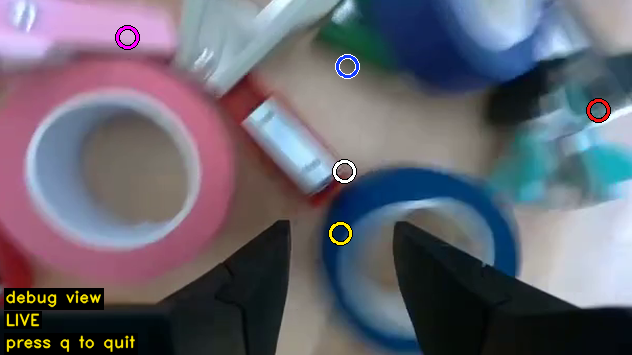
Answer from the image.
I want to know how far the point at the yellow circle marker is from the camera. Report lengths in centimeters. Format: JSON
{"value_cm": 10.5}

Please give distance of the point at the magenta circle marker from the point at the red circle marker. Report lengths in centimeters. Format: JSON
{"value_cm": 15.4}

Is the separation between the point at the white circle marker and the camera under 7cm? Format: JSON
{"value": false}

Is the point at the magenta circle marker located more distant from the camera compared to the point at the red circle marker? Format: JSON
{"value": false}

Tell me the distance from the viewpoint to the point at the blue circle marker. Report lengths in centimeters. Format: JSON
{"value_cm": 12.3}

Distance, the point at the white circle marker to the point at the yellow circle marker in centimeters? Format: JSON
{"value_cm": 2.4}

